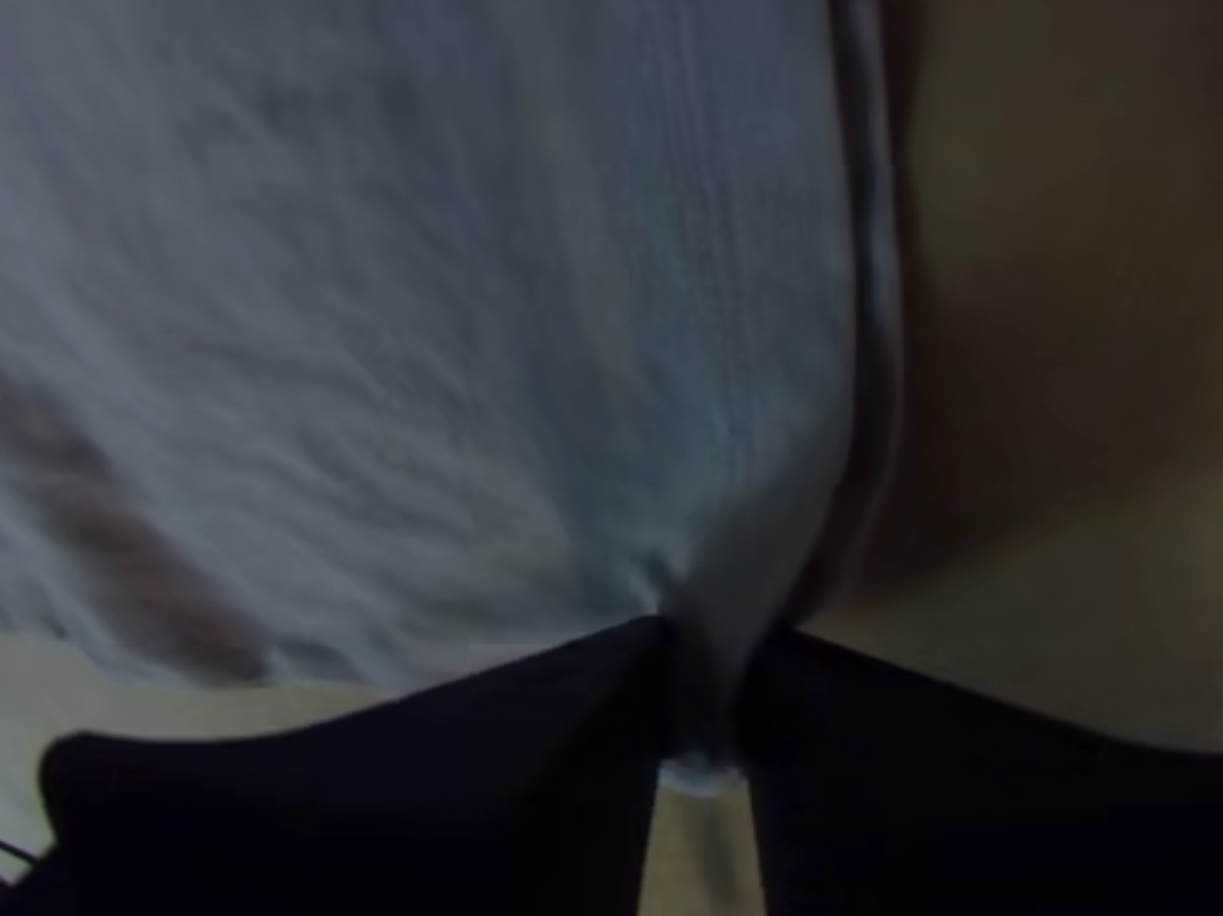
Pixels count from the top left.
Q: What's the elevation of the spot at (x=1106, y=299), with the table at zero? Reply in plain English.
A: It's 0.0cm up.
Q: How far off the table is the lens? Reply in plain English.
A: The camera is at 9.0cm.
